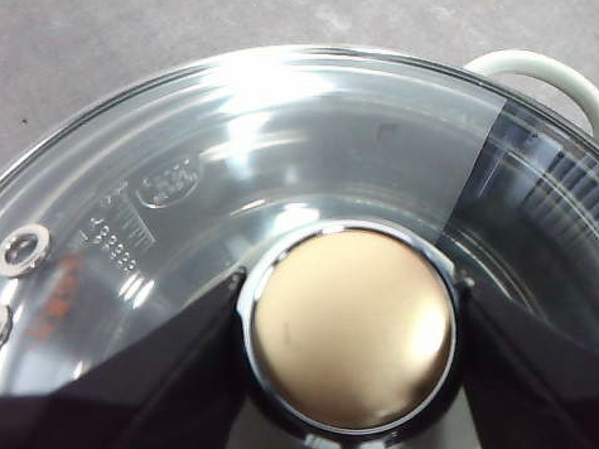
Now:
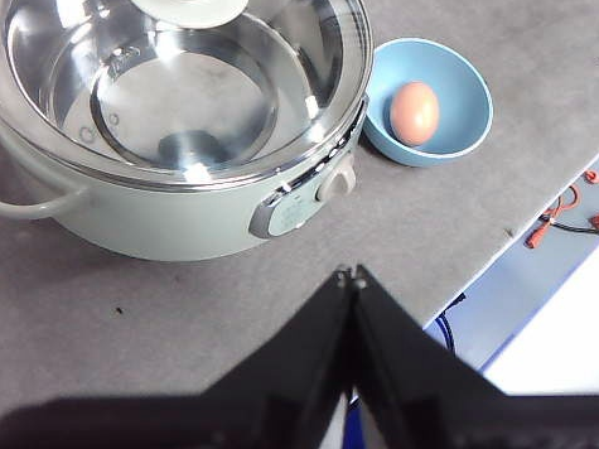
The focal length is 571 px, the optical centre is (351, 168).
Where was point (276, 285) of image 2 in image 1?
out of view
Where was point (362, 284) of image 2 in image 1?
on the gripper
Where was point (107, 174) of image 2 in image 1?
out of view
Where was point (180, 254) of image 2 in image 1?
out of view
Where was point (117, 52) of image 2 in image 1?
hidden
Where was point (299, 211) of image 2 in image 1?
out of view
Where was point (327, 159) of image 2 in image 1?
out of view
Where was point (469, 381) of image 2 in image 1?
on the gripper
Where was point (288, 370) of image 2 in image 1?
on the gripper
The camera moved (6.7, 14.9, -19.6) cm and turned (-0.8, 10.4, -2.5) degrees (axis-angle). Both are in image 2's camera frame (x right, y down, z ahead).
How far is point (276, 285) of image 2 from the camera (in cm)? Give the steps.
Same point in image 1: out of view, so can't triangulate
Estimated depth ~ 43.6 cm
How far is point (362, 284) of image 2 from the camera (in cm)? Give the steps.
Same point in image 1: it moves with the camera, so can't triangulate
Estimated depth ~ 11.8 cm
